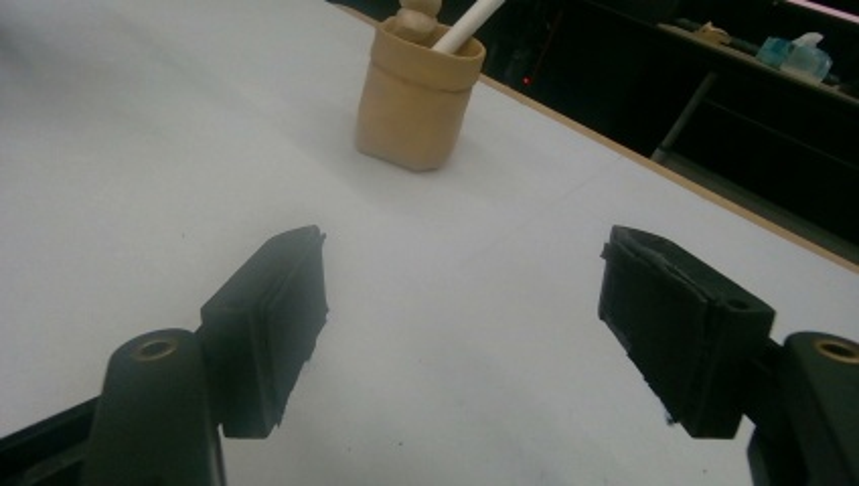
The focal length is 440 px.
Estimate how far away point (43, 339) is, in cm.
13.7
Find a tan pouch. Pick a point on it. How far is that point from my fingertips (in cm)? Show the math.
Where the fingertips would meet: at (463, 268), depth ≈ 11.2 cm
Tan pouch: at (418, 82), depth ≈ 24.8 cm
Ahead = object depth − fingertip depth = 24.8 − 11.2 = 13.6 cm
Right of the fingertips ≈ -1.5 cm
Down from the fingertips ≈ -9.7 cm
Total distance = √(ahead² + right² + down²) = √(13.6² + (-1.5)² + (-9.7)²) = 16.8 cm
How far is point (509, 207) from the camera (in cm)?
28.6
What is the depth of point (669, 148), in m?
1.542
